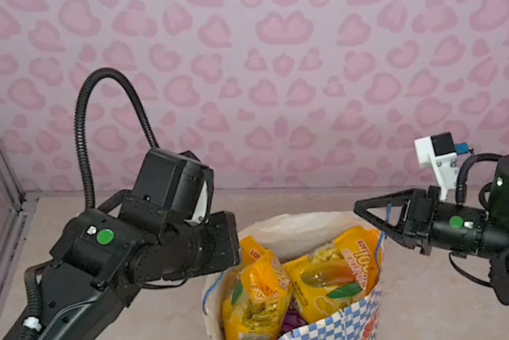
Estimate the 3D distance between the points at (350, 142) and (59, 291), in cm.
83.6
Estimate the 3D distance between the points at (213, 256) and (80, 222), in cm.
18.4
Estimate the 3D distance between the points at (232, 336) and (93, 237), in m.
0.362
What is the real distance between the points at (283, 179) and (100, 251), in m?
0.802
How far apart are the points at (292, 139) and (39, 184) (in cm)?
57.0
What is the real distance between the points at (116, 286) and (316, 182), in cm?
83.5
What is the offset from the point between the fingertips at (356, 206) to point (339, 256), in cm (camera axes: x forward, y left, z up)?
14.1, -0.1, -6.7
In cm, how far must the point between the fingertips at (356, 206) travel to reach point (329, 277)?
15.8
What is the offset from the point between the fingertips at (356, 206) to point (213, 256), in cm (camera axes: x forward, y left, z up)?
-7.9, 17.9, -6.1
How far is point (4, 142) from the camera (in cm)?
115.0
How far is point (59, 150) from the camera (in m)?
1.171
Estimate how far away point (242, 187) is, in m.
1.266
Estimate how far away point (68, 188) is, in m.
1.253
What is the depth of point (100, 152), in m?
1.175
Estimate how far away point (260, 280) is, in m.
0.753
